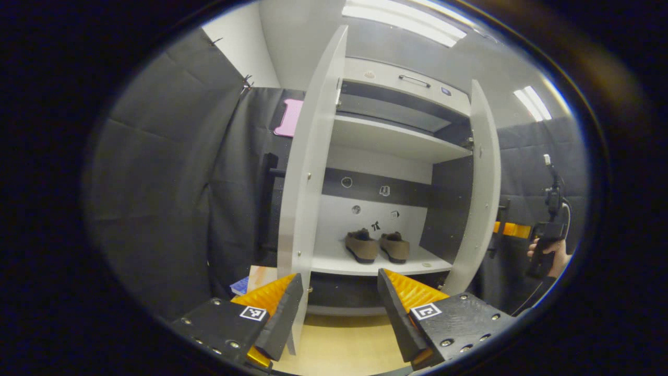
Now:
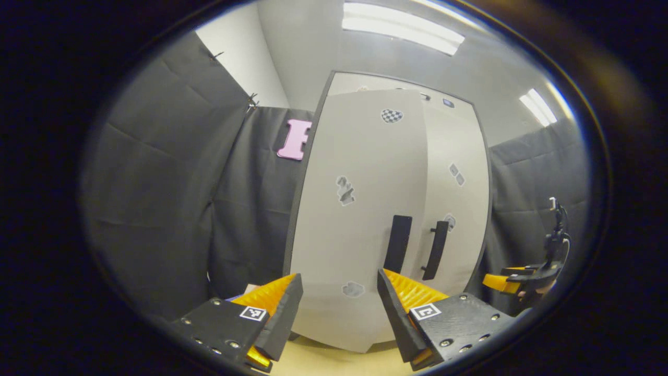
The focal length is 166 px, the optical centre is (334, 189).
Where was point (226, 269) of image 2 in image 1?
[226, 251]
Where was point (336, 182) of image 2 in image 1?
moved
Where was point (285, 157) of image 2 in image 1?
[282, 135]
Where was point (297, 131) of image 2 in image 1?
[293, 110]
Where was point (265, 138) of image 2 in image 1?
[261, 117]
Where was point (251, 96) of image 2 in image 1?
[246, 77]
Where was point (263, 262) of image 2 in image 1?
[264, 242]
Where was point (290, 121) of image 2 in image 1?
[286, 101]
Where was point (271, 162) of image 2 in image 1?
[268, 140]
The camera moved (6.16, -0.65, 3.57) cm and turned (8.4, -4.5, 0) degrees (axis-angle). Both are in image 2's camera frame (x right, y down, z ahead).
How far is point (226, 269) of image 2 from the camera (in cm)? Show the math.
Same point in image 1: (226, 251)
Lens distortion: too large to triangulate
Depth ~ 80.7 cm
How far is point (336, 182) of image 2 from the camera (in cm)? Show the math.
Same point in image 1: it moved, so can't triangulate
Depth ~ 36.7 cm
